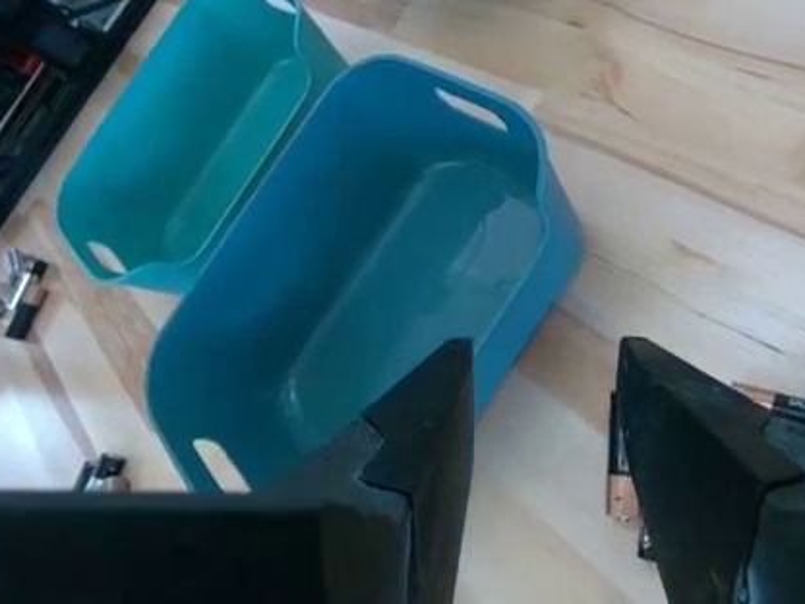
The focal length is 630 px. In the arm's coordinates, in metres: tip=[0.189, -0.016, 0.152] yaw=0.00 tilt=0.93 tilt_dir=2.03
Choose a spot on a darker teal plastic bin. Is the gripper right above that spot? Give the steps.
Darker teal plastic bin: pixel (399, 248)
Spot straight below the gripper: (736, 472)
Offset right in the image ~ -0.159 m
Offset up in the image ~ 0.129 m
Image right, in the arm's axes = (cos(yaw), sin(yaw)) = (cos(0.00), sin(0.00)) = (1.000, 0.000)
Image up, in the arm's axes = (-sin(yaw), cos(yaw)) = (0.000, 1.000)
Move = offset right * image right + offset up * image up = -0.159 * (1.000, 0.000) + 0.129 * (0.000, 1.000) = (-0.159, 0.129) m
New position = tip + move = (0.189, -0.016) + (-0.159, 0.129) = (0.030, 0.113) m
Length of the move = sqrt((-0.159)**2 + 0.129**2) = 0.205 m
Lined up (within 0.02 m)? 0.205 >= 0.02, so no
